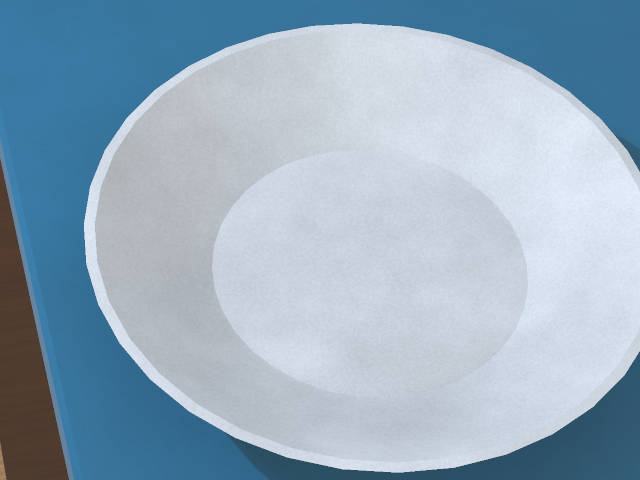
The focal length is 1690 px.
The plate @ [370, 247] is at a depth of 49 centimeters.
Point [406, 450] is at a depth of 43 centimeters.
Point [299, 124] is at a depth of 52 centimeters.
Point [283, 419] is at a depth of 44 centimeters.
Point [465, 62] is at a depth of 52 centimeters.
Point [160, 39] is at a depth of 55 centimeters.
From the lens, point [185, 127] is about 50 centimeters away.
